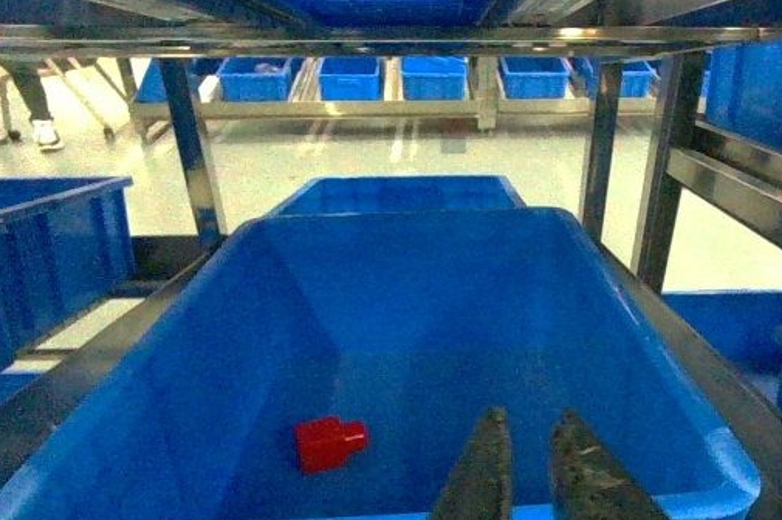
The red block has a width of six centimetres.
Relative to the camera, the red block sits at a depth of fifty-two centimetres.
The z-distance from the camera to the blue box is thirty-six centimetres.
